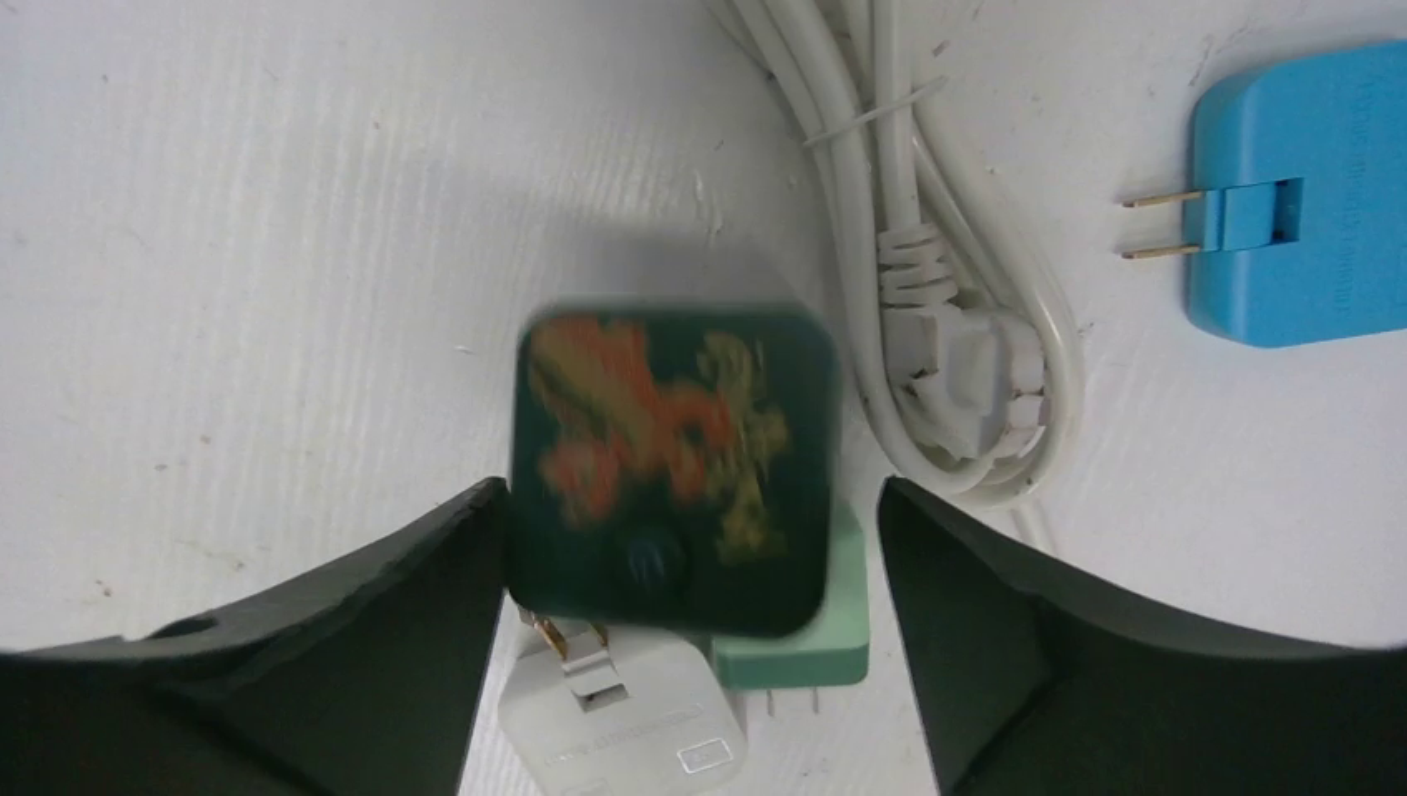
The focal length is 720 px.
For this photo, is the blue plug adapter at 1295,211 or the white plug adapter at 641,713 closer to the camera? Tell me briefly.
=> The blue plug adapter, it seems.
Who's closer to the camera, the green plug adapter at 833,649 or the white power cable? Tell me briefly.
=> The white power cable, it seems.
